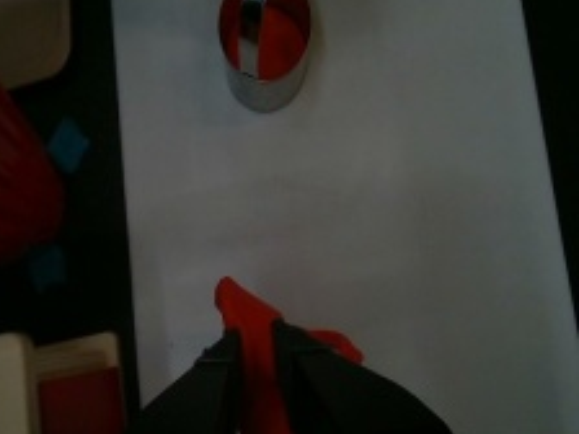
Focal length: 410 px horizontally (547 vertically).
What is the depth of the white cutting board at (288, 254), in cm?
28.4
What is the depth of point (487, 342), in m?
0.27
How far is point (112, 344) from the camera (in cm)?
28.0
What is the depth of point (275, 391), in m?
0.13
